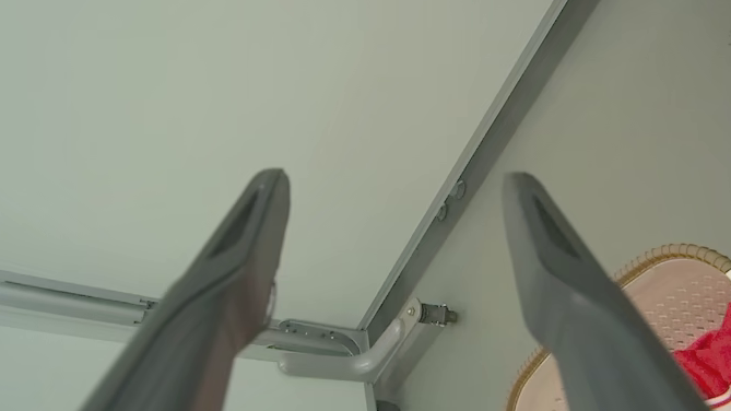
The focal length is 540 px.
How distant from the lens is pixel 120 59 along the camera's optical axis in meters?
0.724

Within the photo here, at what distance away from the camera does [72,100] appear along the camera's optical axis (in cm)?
75.4

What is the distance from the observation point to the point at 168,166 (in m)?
0.842

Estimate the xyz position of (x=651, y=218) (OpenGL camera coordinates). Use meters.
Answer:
(0.326, -0.015, -0.607)

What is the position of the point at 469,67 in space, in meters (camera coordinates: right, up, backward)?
(0.157, 0.208, -0.788)

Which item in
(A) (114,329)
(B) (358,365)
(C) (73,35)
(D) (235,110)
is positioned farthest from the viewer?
(B) (358,365)

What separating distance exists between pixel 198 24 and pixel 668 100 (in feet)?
1.986

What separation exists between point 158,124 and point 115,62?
0.355 ft

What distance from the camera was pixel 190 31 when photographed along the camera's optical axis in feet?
2.327

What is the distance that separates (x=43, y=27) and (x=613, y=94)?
2.510 ft

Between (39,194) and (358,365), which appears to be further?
(358,365)

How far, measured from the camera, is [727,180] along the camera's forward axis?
1.733ft

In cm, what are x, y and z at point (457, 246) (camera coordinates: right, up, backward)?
(17.0, -7.5, -100.1)

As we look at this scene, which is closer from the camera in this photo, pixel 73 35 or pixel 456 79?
pixel 73 35

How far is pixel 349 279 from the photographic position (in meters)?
1.049

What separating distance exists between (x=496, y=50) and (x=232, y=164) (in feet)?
1.466

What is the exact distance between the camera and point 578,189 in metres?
0.727

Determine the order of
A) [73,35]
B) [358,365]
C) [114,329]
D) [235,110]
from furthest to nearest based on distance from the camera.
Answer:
[358,365], [114,329], [235,110], [73,35]

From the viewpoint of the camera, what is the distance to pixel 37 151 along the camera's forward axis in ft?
2.615

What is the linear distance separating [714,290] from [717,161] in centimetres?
17.5

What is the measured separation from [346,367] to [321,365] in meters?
0.047

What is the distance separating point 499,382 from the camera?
810 mm
